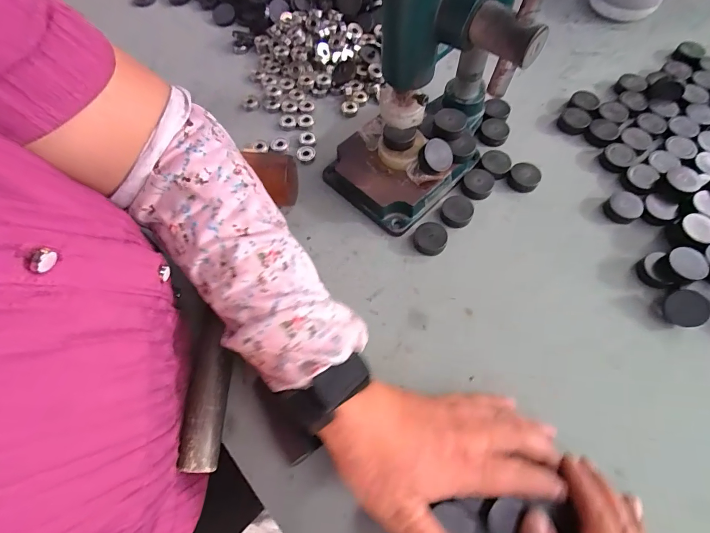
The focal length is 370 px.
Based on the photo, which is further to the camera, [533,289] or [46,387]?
[533,289]

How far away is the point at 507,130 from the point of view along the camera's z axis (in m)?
0.425

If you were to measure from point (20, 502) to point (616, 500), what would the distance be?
0.332 meters

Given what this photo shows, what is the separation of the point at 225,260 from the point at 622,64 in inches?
22.33

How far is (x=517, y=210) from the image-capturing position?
38.8cm

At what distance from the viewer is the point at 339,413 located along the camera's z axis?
0.785 ft

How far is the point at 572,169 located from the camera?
412mm

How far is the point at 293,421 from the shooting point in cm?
26.7

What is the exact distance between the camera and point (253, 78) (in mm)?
486

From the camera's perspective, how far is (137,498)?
196mm

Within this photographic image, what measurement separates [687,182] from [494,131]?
202 mm

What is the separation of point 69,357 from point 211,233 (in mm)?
101

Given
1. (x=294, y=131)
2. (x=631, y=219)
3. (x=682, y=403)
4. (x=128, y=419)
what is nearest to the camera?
(x=128, y=419)

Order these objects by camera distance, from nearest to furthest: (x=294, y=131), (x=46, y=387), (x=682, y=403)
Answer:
(x=46, y=387) < (x=682, y=403) < (x=294, y=131)

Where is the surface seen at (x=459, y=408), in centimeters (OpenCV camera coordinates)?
(7.7, 10.4, 26.8)

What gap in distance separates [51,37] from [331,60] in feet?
1.152

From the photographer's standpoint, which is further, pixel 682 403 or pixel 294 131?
pixel 294 131

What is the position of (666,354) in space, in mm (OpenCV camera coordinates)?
(275, 78, 316)

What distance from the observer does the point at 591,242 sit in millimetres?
371

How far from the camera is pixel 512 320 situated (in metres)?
0.336

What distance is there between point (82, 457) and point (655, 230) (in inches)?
19.28

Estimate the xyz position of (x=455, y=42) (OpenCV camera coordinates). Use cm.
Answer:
(7.4, -16.4, 26.7)
